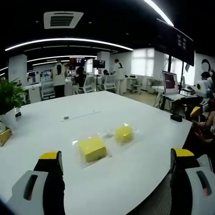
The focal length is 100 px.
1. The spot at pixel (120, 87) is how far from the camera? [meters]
approx. 3.867 m
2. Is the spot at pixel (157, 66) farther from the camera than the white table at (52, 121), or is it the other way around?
the spot at pixel (157, 66)
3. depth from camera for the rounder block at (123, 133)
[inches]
approx. 15.4 in
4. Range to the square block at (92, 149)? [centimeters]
approx. 30.1 cm
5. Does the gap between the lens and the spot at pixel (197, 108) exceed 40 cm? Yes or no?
no
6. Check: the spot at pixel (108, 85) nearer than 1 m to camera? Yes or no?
no
